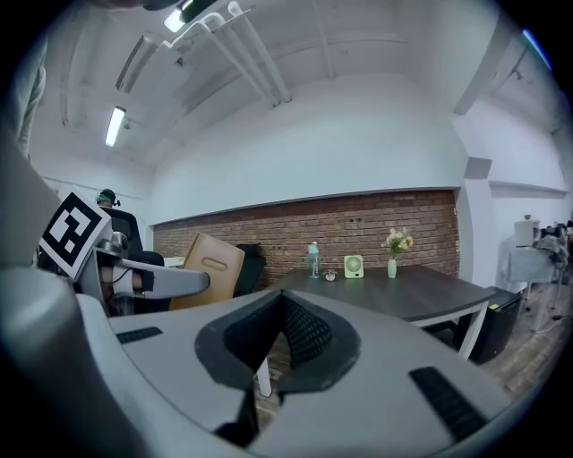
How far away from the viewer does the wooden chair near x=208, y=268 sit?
approx. 15.6 cm
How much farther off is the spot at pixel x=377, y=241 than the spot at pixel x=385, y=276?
approx. 27.3 cm
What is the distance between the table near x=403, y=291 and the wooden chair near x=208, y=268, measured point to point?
approx. 84.6 cm
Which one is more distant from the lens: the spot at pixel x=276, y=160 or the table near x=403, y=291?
the spot at pixel x=276, y=160
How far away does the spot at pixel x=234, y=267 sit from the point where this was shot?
approx. 17.3 cm
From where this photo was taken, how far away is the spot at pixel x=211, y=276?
approx. 15.4 cm
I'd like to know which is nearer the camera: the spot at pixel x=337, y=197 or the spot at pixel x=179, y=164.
the spot at pixel x=337, y=197
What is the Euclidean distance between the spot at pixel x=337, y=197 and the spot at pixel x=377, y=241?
approx. 53.9 cm
